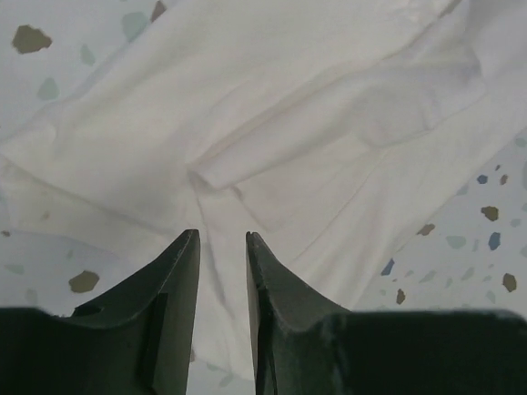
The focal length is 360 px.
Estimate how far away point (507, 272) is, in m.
0.301
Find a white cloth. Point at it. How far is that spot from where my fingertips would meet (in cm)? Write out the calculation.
Where the fingertips would meet: at (221, 238), depth ≈ 14.8 cm
White cloth: at (305, 106), depth ≈ 23.5 cm
Ahead = object depth - fingertip depth = 23.5 - 14.8 = 8.7 cm
Right of the fingertips ≈ 5.0 cm
Down from the fingertips ≈ -7.3 cm
Distance = √(ahead² + right² + down²) = √(8.7² + 5.0² + (-7.3)²) = 12.4 cm
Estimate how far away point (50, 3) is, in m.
0.194
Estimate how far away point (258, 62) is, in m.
0.223
